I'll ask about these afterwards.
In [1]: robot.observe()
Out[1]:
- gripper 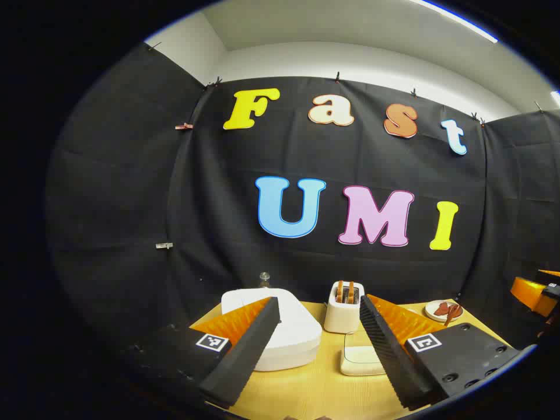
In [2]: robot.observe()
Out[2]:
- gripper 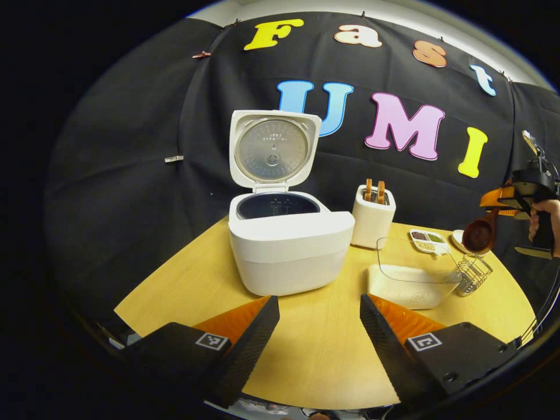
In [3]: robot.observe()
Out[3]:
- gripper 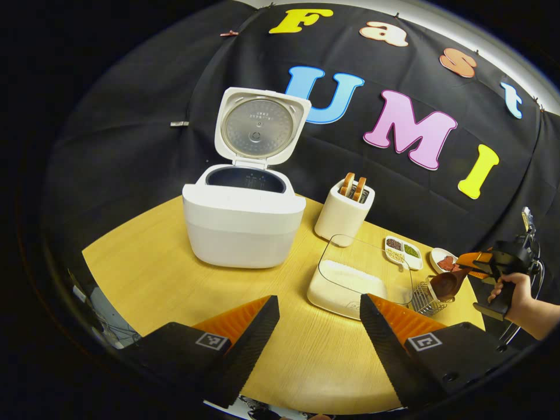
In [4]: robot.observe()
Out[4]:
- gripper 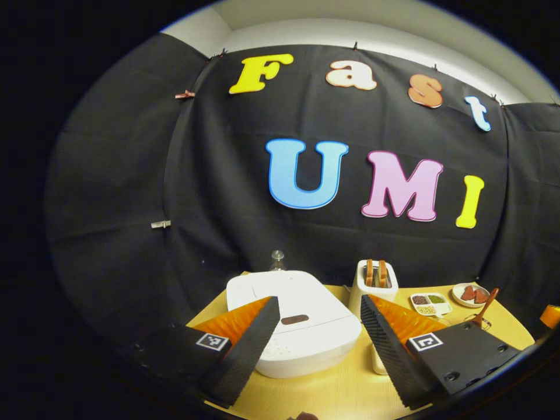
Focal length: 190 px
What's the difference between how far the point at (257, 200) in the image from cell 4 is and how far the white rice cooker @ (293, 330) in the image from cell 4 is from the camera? about 19.8 inches
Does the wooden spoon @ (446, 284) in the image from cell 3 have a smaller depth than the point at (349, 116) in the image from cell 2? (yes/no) yes
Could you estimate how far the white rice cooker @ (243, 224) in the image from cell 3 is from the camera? about 11.9 inches
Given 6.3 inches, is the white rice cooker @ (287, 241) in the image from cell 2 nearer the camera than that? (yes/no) no
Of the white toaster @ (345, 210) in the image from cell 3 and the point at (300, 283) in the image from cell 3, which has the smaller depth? the point at (300, 283) in the image from cell 3
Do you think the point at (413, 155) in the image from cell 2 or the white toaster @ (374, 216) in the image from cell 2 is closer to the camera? the white toaster @ (374, 216) in the image from cell 2
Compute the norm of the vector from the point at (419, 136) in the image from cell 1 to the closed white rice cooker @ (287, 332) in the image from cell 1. about 44.0 inches
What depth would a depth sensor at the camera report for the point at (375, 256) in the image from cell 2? about 19.0 inches
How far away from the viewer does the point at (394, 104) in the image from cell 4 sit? about 23.1 inches
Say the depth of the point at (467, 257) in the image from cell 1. about 22.7 inches
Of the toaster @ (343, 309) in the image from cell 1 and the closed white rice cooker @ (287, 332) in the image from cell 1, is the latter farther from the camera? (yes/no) no
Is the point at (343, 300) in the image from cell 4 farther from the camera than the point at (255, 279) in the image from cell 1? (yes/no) no
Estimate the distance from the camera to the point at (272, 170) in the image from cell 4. about 29.1 inches
